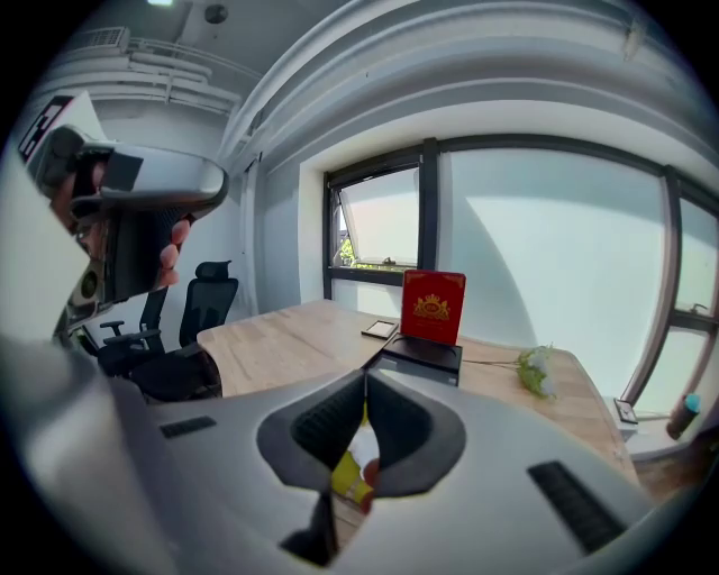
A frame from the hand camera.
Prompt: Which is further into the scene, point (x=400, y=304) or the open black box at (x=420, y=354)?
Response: Point (x=400, y=304)

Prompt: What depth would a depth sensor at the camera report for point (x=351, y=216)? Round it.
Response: About 1.5 m

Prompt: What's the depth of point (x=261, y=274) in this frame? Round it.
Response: About 1.7 m

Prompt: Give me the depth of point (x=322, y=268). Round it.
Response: About 1.5 m

